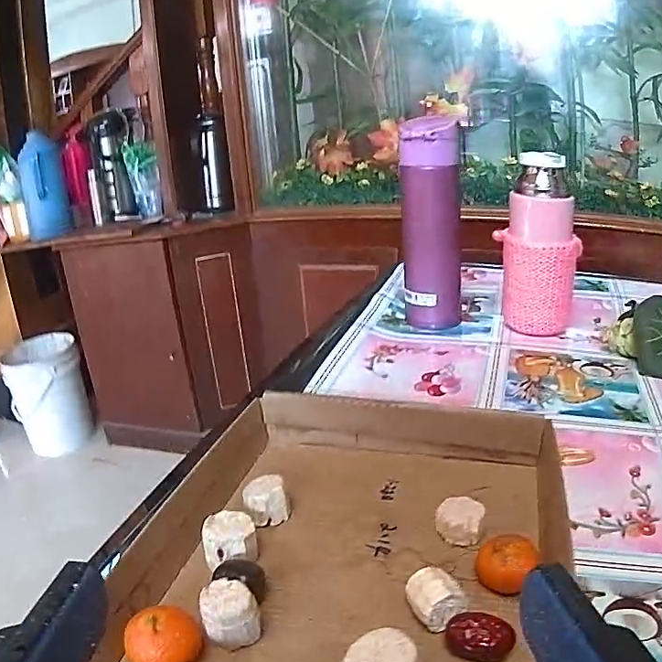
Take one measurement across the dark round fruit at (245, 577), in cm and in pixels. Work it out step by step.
Physical size ≈ 2.8 cm
Edges: (219, 564), (268, 588)
Size in pixels = √((268 − 219)² + (588 − 564)²) = 55 px
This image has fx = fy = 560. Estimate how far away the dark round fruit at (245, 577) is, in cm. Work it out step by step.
Distance from the camera = focal length × physical size / size in pixels = 560 × 2.8 / 55 = 28.5 cm
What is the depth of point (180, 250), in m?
1.500
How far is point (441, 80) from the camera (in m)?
1.247
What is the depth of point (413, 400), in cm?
46.3
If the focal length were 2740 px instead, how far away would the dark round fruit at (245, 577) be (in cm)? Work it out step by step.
Distance from the camera = focal length × physical size / size in pixels = 2740 × 2.8 / 55 = 139.5 cm
